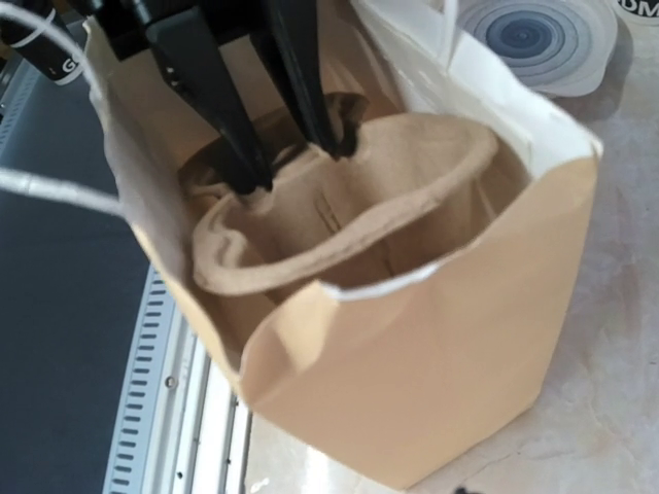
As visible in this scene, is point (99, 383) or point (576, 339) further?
point (99, 383)

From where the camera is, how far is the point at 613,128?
422 mm

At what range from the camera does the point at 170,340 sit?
1.497 ft

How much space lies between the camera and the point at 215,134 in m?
0.26

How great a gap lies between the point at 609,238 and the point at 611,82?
0.547 feet

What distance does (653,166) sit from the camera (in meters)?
0.39

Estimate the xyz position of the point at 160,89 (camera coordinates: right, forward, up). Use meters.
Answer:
(-0.078, 0.238, 0.075)

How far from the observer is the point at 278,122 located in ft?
0.83

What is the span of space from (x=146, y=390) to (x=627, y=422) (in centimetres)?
38.2

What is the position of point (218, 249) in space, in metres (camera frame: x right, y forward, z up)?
(-0.035, 0.171, -0.001)

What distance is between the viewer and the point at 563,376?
346 mm

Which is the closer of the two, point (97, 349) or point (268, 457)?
point (268, 457)

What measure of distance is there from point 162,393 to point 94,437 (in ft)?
0.26

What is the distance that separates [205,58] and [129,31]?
0.172 feet

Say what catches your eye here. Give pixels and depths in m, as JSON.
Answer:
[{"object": "round ringed dish", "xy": [541, 36], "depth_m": 0.483}]

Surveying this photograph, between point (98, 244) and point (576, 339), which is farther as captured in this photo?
point (98, 244)

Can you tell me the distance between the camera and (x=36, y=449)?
445 mm

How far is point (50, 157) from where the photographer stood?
0.64 m
